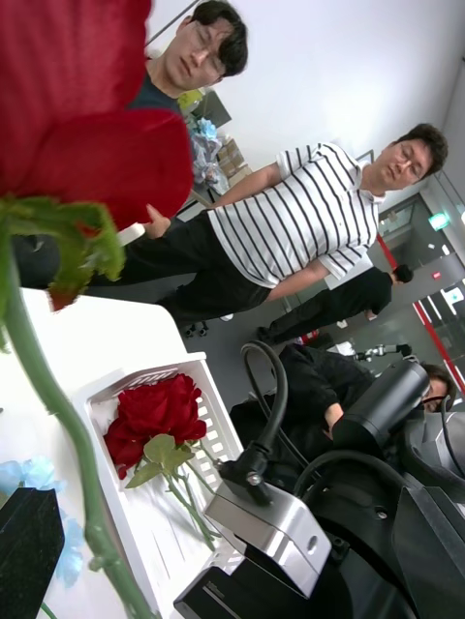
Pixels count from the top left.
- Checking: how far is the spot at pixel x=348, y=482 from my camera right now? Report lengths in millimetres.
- About 225 mm.
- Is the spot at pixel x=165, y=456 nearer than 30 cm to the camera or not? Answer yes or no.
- No.
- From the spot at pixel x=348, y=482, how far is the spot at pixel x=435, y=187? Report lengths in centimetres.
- About 566.8 cm.
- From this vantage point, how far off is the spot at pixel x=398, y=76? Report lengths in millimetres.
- About 3047 mm.
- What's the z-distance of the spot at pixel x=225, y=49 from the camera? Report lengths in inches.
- About 36.6 in.
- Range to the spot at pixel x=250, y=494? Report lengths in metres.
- About 0.145 m.
